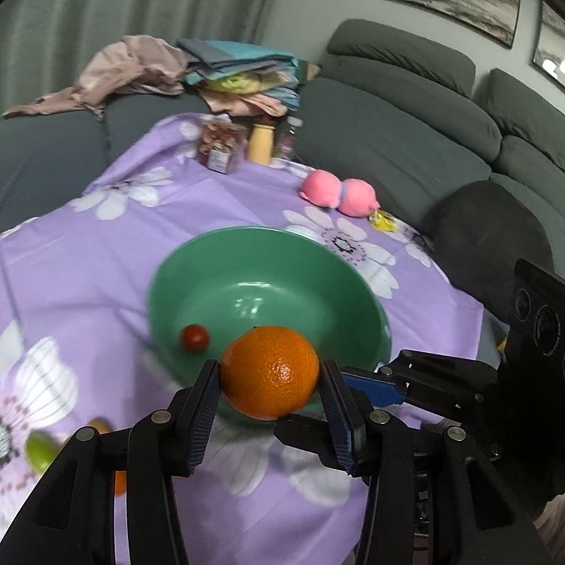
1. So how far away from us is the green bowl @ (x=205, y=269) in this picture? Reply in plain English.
Seen from the camera, the green bowl @ (x=205, y=269) lies at a depth of 27.9 centimetres.
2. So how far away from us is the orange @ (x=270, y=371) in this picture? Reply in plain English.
Seen from the camera, the orange @ (x=270, y=371) lies at a depth of 10.1 centimetres.
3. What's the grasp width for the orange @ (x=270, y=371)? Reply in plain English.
The width of the orange @ (x=270, y=371) is 4.3 centimetres.
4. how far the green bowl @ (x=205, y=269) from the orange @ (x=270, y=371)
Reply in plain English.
The segment joining the green bowl @ (x=205, y=269) and the orange @ (x=270, y=371) has a length of 20.0 centimetres.
